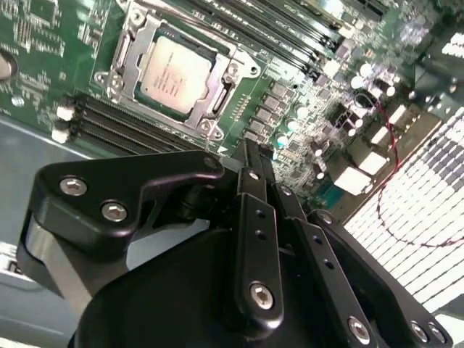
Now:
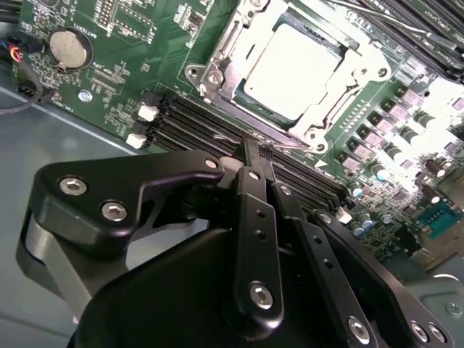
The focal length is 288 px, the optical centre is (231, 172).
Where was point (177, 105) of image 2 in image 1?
[92, 105]
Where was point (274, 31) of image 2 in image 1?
[155, 42]
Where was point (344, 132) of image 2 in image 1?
[235, 121]
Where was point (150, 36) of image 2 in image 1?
[61, 51]
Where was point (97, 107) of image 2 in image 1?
[29, 110]
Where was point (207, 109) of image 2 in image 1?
[118, 107]
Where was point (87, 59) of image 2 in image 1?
[13, 71]
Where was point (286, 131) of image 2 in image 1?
[183, 123]
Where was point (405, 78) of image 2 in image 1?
[274, 74]
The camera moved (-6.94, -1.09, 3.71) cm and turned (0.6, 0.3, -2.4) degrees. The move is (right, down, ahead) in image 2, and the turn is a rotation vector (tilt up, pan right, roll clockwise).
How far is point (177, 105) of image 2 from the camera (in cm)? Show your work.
Same point in image 1: (92, 105)
Lens distortion: small
Corrected for the turn = (92, 105) rotated by (-0.6, -0.3, 2.4) degrees = (93, 102)
Shift in x = 93 - 177 = -84 px
Pixels from centre = 93 - 231 = -138 px
Depth = (focal length * move right - pixels from centre * move ahead) / shift = (288 * (-6.94) - (-138) * 3.71) / (-84) = (-1998.72 - (-511.98)) / (-84) = -1486.74 / (-84) = 17.7 cm
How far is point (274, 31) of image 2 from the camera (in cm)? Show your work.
Same point in image 1: (155, 42)
Lens distortion: small
Corrected for the turn = (155, 42) rotated by (-0.6, -0.3, 2.4) degrees = (159, 42)
Shift in x = 159 - 274 = -115 px
Pixels from centre = 159 - 231 = -72 px
Depth = (focal length * move right - pixels from centre * move ahead) / shift = (288 * (-6.94) - (-72) * 3.71) / (-115) = (-1998.72 - (-267.12)) / (-115) = -1731.6 / (-115) = 15.1 cm
